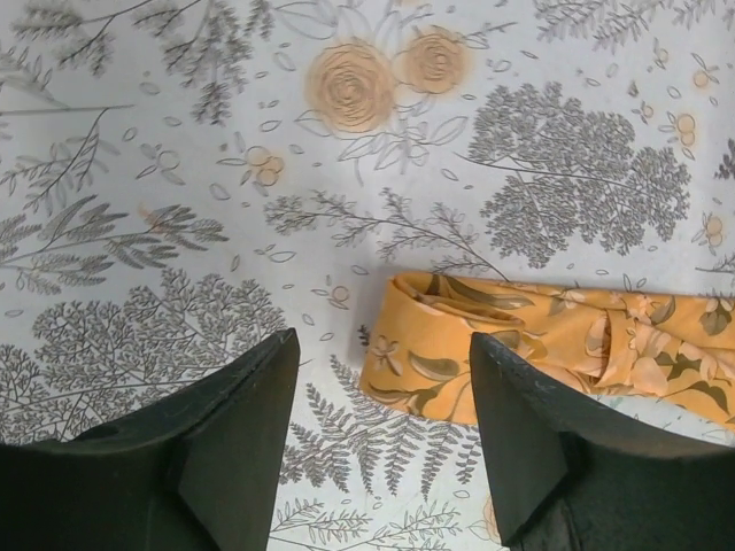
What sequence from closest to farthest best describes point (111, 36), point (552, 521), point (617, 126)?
point (552, 521), point (111, 36), point (617, 126)

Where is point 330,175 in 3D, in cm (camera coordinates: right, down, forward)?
(-1.7, -4.5, 22.5)

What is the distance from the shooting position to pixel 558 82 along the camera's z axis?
9.37 inches

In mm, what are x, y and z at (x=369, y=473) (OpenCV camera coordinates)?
(1, 101, 250)

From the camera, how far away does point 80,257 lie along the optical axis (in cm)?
21.2

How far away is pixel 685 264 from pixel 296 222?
0.701 feet

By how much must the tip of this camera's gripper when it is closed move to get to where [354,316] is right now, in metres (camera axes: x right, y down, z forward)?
(-0.010, -0.001, 0.088)

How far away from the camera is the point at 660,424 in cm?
28.2

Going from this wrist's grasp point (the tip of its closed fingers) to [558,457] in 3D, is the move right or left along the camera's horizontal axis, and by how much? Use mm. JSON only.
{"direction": "right", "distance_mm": 24}

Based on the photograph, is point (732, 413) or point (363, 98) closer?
point (363, 98)

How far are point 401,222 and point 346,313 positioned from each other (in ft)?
0.167

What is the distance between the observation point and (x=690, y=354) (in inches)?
10.54

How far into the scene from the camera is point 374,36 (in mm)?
220

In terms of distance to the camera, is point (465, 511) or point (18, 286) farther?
point (465, 511)

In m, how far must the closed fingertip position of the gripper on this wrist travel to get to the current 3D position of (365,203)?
0.097

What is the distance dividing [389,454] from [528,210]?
142 millimetres

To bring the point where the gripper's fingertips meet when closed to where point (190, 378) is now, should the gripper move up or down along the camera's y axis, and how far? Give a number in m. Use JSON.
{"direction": "down", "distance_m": 0.027}

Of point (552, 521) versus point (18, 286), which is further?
point (18, 286)

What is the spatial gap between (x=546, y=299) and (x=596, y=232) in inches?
1.81

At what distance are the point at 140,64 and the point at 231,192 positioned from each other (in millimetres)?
62

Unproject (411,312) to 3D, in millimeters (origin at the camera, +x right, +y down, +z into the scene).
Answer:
(18, 15, 201)

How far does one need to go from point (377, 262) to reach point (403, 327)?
0.043 metres

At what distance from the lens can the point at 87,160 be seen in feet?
0.679

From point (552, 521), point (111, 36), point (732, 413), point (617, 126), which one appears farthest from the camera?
point (732, 413)

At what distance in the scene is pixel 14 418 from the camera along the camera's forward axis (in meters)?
0.216

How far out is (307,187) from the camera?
22.4 centimetres

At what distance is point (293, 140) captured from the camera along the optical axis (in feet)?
0.722
